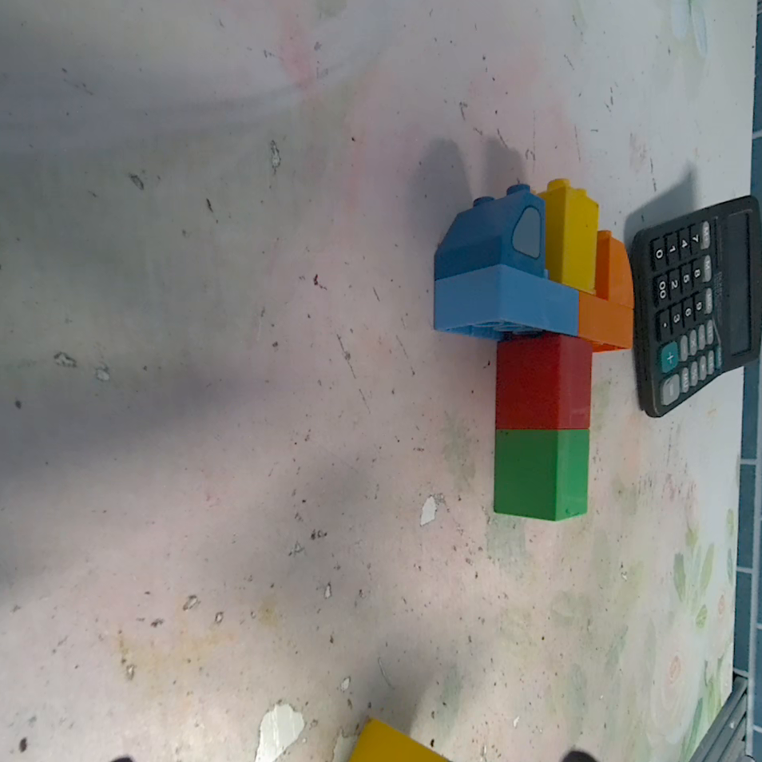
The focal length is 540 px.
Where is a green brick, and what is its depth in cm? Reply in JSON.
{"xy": [539, 458], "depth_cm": 24.1}
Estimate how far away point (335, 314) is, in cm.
18.6
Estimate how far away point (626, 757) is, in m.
0.400
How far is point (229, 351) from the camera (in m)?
0.160
